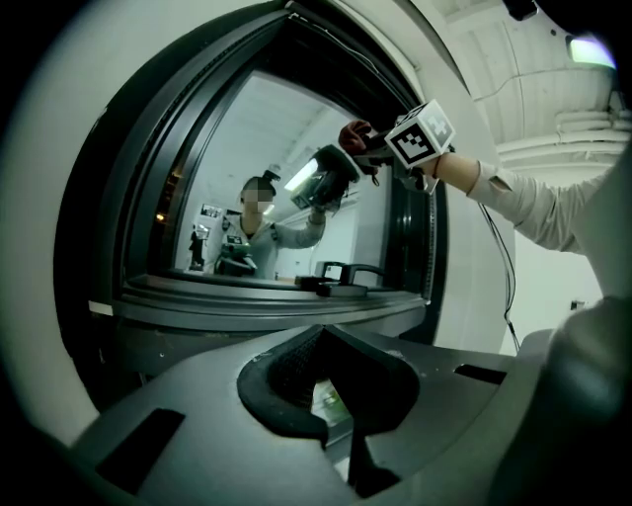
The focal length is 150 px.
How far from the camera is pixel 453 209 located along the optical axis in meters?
0.425

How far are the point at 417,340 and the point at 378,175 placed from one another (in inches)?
28.92

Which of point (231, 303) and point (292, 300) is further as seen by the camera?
point (292, 300)

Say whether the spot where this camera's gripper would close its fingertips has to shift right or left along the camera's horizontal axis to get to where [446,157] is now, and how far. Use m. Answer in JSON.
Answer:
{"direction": "right", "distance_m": 0.198}

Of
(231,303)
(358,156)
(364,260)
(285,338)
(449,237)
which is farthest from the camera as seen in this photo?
(364,260)

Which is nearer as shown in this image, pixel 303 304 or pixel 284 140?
pixel 303 304

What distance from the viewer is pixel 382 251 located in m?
0.592

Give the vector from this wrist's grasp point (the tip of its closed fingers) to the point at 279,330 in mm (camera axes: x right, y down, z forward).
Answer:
(-53, 37, 46)

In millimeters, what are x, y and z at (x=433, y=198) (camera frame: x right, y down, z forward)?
(401, -190, 438)

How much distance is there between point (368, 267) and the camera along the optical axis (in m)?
0.302

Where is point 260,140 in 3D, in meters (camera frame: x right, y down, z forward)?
(-0.911, -1.704, 1.896)

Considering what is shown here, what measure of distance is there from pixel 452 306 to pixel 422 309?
10.9 centimetres

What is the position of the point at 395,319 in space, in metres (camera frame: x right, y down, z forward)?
(0.185, 0.166, 0.323)

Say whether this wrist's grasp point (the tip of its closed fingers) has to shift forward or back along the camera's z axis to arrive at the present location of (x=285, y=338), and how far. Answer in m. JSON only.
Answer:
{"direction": "back", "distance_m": 0.027}

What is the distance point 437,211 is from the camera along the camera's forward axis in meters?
0.439

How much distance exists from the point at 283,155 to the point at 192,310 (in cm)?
271.0

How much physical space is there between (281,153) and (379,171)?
213.5 centimetres

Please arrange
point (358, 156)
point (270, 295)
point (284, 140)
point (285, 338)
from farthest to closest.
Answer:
point (284, 140)
point (358, 156)
point (270, 295)
point (285, 338)

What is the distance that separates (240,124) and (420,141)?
2.511m

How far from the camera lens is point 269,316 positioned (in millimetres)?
151

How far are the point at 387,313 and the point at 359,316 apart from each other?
0.283 feet

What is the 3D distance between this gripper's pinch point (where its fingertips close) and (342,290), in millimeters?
154

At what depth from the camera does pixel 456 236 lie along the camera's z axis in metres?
0.411

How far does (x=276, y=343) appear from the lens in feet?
0.243

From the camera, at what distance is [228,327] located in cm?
12.5

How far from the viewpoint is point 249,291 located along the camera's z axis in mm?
195

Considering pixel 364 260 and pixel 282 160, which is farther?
pixel 282 160
